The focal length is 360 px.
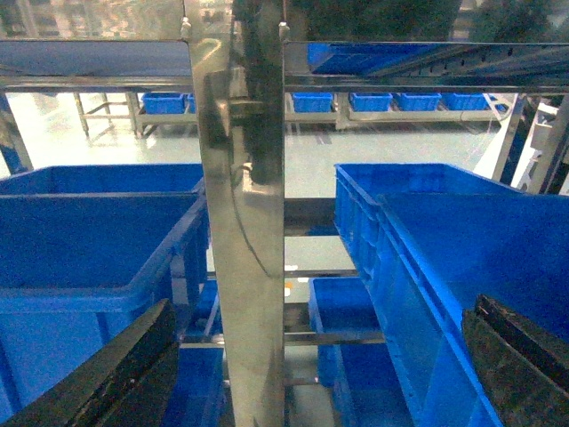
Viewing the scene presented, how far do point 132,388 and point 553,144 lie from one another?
111.8 centimetres

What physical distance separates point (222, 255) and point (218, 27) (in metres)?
0.107

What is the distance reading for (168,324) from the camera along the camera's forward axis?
0.316ft

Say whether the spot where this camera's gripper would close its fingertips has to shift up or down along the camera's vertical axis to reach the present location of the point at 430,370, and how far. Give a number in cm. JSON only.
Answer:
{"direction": "down", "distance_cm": 12.2}

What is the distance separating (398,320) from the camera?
1.496 feet

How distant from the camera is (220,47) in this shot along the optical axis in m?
0.137

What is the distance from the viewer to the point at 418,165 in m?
1.001

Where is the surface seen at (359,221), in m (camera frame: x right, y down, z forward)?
(0.130, -0.002, 0.712)

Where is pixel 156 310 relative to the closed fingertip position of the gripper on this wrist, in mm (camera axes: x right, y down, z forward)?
(-44, 0, -10)

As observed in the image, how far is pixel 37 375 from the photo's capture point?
0.336 meters

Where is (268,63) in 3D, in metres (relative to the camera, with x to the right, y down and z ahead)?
(-0.010, -0.064, 0.143)

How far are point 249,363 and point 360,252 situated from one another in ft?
1.592

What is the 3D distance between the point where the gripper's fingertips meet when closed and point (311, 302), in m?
1.030

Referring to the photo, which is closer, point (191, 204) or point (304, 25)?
point (304, 25)

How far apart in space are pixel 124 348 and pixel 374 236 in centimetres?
55.9

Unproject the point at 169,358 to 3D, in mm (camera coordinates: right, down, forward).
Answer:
(-34, 37, 97)

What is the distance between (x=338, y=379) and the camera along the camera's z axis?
81.5cm

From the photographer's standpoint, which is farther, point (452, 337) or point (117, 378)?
point (452, 337)

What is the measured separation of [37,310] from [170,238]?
157 millimetres

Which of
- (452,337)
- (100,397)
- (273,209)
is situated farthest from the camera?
(452,337)

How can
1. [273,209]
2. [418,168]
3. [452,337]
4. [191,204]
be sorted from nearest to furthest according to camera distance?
[273,209]
[452,337]
[191,204]
[418,168]

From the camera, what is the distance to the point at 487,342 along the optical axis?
0.303 ft

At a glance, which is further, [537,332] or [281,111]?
[281,111]

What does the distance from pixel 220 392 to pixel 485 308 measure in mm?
814

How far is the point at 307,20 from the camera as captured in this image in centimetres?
13.7

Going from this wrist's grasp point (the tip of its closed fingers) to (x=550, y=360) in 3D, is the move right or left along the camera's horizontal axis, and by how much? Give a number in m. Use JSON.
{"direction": "right", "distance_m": 0.044}

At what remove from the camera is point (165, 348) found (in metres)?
0.093
